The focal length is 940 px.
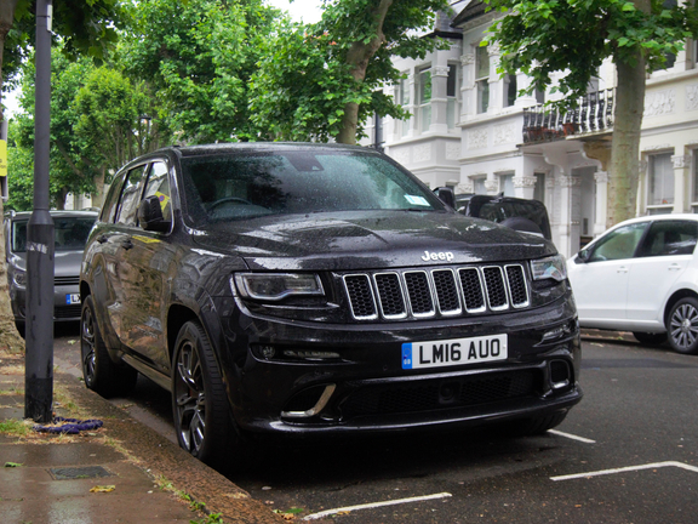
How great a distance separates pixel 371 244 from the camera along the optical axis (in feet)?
15.1

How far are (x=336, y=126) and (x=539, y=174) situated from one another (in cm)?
755

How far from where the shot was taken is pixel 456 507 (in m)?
4.23

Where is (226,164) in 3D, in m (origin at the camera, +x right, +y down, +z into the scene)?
(-0.77, -0.61, 5.95)

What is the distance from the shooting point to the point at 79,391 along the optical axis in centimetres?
715

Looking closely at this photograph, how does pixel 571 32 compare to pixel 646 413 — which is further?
pixel 571 32

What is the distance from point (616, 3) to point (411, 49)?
10100mm

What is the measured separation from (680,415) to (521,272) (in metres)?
2.50

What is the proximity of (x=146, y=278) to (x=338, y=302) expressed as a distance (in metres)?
1.89

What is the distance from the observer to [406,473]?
4.87 m

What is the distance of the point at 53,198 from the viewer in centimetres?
7117

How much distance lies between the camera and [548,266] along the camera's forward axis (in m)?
5.06

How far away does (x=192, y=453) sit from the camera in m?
4.99

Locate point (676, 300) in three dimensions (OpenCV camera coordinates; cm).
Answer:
(391, 46, 1122)

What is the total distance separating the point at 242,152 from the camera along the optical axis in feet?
19.9

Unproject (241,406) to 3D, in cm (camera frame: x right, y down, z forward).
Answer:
(-51, 69, 448)

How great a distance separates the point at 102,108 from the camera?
46939mm

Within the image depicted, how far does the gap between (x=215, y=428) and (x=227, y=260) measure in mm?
831

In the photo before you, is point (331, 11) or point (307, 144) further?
point (331, 11)

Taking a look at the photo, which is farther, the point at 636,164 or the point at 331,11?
the point at 331,11

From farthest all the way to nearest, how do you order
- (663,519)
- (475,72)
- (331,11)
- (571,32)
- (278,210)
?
1. (475,72)
2. (331,11)
3. (571,32)
4. (278,210)
5. (663,519)

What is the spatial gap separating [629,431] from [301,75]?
1737 cm

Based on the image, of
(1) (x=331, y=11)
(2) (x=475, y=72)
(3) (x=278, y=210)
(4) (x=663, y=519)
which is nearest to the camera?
(4) (x=663, y=519)
